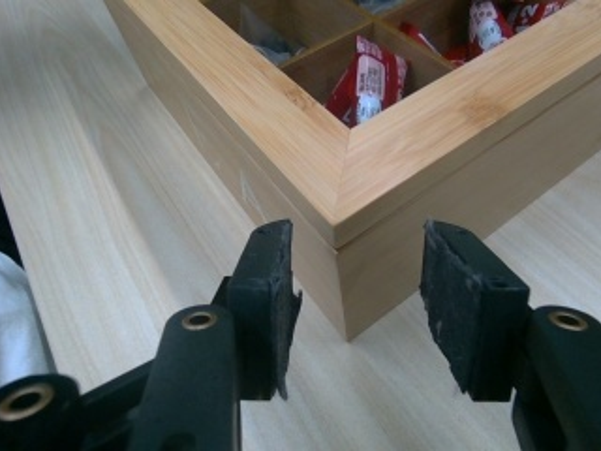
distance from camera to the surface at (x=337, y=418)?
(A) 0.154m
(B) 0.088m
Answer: (A) 0.154m
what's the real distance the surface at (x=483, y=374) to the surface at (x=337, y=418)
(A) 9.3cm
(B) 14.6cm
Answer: (A) 9.3cm
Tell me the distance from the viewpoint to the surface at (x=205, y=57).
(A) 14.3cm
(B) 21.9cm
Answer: (A) 14.3cm
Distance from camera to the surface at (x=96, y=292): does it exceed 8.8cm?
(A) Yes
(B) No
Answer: (A) Yes
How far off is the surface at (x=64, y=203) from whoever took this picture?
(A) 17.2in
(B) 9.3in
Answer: (B) 9.3in
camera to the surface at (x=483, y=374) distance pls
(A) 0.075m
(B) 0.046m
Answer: (A) 0.075m
